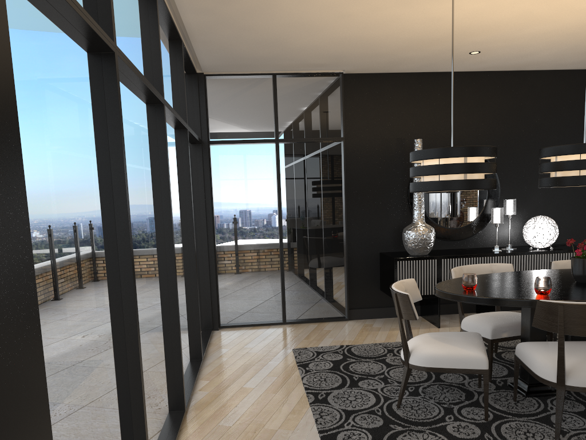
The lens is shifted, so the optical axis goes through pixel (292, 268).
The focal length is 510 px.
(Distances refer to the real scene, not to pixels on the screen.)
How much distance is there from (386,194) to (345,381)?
2597mm

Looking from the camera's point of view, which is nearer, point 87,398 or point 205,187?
point 87,398

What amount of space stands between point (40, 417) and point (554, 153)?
3273 mm

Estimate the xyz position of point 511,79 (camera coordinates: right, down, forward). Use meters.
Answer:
(2.45, -2.11, 5.65)

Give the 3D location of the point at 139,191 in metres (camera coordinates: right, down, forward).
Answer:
(-0.79, -0.40, 2.58)

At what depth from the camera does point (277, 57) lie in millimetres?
4762

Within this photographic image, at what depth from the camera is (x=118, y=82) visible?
2.06 m

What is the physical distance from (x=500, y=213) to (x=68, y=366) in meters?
5.02

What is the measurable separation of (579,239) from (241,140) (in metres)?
4.10

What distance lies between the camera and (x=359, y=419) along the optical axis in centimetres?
317

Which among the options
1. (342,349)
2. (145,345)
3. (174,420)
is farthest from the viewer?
(342,349)

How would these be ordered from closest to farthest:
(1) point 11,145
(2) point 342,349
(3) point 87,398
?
(1) point 11,145 → (3) point 87,398 → (2) point 342,349

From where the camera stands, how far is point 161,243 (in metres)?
3.12

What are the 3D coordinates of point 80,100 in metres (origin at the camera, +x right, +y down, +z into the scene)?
(-0.74, -0.58, 1.75)

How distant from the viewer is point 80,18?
165 cm

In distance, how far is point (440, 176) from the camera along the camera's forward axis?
3.13 metres

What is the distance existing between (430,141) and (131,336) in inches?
176

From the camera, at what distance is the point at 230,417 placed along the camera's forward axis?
130 inches

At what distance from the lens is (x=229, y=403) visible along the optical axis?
3.55 metres

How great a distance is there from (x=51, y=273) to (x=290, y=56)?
3.94m

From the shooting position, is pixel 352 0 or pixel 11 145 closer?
pixel 11 145

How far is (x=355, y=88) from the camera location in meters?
5.51
